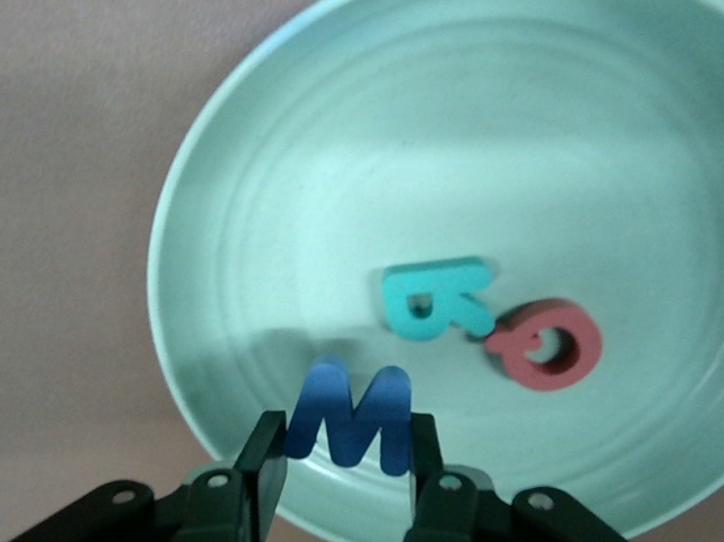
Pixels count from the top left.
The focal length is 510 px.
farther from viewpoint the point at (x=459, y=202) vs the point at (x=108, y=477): the point at (x=108, y=477)
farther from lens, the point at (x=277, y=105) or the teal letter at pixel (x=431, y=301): the teal letter at pixel (x=431, y=301)
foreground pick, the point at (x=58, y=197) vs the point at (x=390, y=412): the point at (x=390, y=412)
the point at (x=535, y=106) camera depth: 14 centimetres
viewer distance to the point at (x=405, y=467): 14 centimetres
